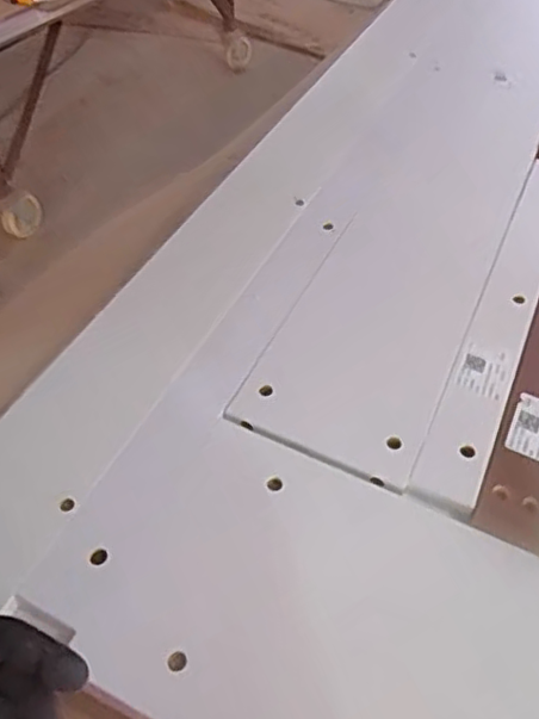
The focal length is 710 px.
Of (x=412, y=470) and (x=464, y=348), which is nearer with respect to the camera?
(x=412, y=470)

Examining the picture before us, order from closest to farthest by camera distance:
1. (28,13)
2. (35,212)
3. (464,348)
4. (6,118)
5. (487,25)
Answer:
(464,348), (487,25), (28,13), (35,212), (6,118)

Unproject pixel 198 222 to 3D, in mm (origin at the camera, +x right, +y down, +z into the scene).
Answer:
(-72, -141, 717)

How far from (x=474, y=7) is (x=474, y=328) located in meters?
0.677

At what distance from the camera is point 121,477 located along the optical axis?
20.68 inches

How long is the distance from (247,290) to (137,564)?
0.264m

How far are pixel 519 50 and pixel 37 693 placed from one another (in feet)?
3.188

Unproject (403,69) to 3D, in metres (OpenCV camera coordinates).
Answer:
(0.185, -0.399, 0.940)

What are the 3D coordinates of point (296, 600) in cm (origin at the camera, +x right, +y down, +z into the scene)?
(1.8, 15.8, 49.9)

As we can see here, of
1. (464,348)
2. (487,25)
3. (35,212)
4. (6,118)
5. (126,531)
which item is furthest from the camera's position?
(6,118)

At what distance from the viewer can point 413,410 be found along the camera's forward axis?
0.582 metres

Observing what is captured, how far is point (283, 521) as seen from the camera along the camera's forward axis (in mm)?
523

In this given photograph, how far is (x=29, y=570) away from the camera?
495mm

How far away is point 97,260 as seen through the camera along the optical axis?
104.6 cm

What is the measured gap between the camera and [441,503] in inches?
20.98

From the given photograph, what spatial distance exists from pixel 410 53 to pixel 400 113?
0.555ft

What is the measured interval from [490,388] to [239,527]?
23.8 cm

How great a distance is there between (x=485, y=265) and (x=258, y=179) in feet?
0.847

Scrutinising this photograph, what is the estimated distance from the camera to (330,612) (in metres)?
0.495

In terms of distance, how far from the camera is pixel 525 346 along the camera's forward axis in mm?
623

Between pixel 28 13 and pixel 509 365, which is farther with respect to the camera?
pixel 28 13

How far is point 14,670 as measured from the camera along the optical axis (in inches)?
14.49

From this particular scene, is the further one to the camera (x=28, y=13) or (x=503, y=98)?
(x=28, y=13)
